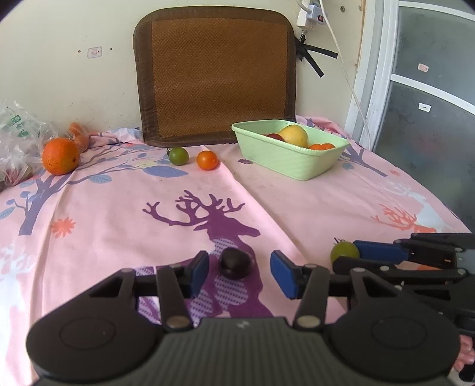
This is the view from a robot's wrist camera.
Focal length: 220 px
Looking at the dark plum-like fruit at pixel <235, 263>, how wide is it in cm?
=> I'd estimate 2.5 cm.
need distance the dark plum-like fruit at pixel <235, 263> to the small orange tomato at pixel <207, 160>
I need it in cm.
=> 18.7 cm
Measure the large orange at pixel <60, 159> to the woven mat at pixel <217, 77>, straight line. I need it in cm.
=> approx 36.4 cm
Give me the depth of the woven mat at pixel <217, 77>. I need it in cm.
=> The woven mat at pixel <217, 77> sits about 43.8 cm away.
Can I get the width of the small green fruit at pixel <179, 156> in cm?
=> Close to 3.0 cm.
